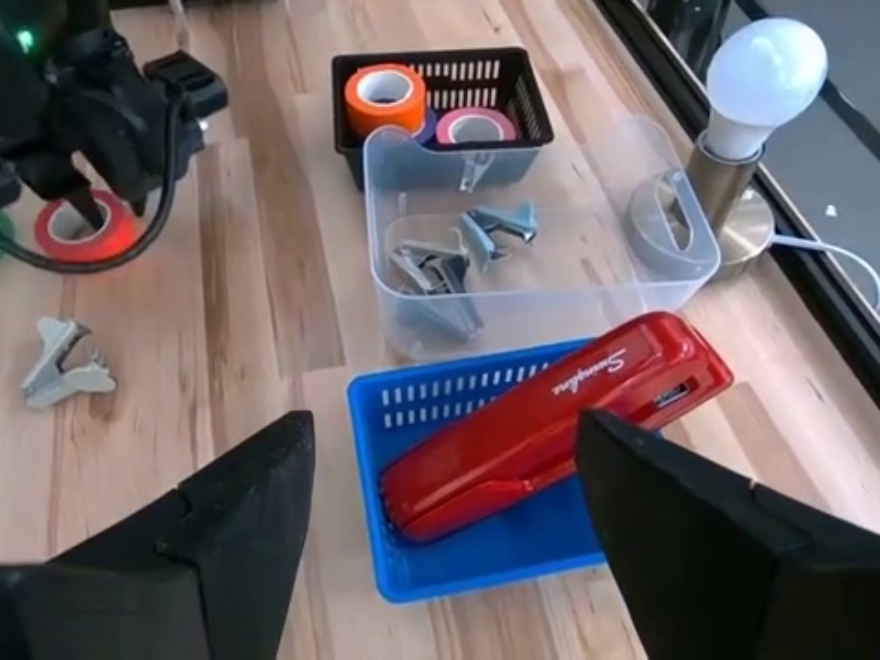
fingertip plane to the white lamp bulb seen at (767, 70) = 25 cm
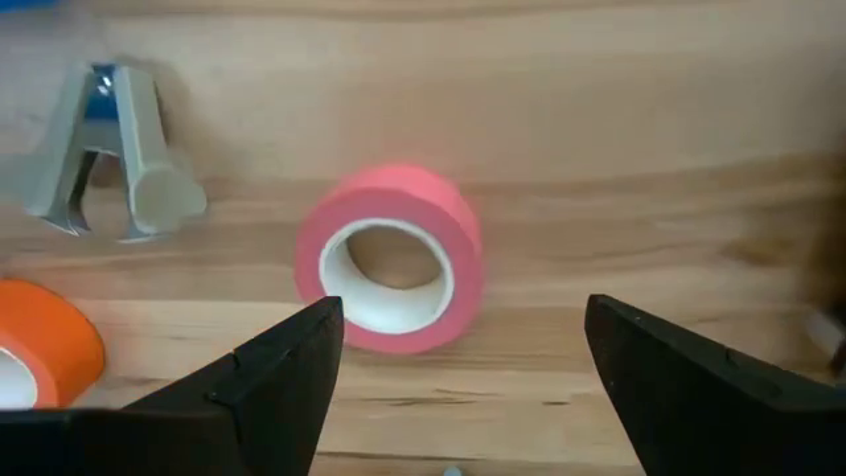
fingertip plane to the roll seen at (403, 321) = 5 cm
